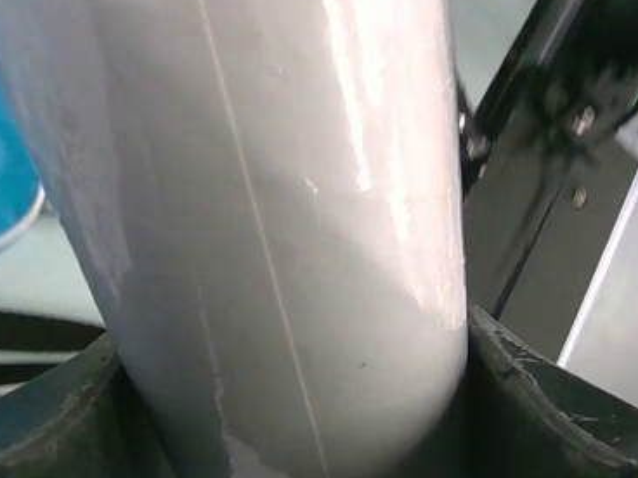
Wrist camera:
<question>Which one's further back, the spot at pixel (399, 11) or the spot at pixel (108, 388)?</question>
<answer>the spot at pixel (108, 388)</answer>
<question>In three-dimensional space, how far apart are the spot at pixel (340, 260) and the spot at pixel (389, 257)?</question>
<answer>0.7 cm</answer>
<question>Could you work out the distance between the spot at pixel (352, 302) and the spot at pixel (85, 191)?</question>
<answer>3.6 cm</answer>
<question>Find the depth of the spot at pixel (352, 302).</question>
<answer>8.8 cm</answer>
